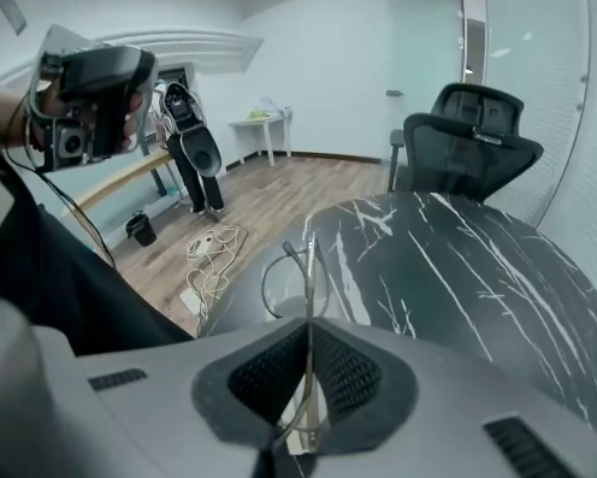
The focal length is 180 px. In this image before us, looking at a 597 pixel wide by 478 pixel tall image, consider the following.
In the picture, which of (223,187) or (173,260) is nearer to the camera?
(173,260)

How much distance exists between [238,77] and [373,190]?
9.656 feet

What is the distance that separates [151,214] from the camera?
6.272 ft

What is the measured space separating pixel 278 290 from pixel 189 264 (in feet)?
4.466

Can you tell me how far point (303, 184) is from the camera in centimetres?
217.4

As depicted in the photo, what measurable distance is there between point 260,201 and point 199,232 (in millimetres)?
723

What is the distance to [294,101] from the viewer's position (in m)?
2.384

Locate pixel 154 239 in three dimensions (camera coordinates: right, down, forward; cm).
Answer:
(-145.6, 1.8, 157.1)

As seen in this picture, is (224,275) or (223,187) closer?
(224,275)

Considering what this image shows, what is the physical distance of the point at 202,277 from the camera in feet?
4.006

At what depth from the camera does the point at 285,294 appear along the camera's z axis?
258 millimetres

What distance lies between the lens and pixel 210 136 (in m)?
1.343

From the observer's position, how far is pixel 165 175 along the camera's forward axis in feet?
7.038

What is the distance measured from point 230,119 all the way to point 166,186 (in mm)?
1485

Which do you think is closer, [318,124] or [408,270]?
[408,270]

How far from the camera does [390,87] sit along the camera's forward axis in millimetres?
1669

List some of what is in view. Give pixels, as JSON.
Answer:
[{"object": "black marble table", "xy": [483, 284]}]

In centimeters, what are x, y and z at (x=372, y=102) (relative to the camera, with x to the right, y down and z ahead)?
(97.1, -179.0, 191.0)
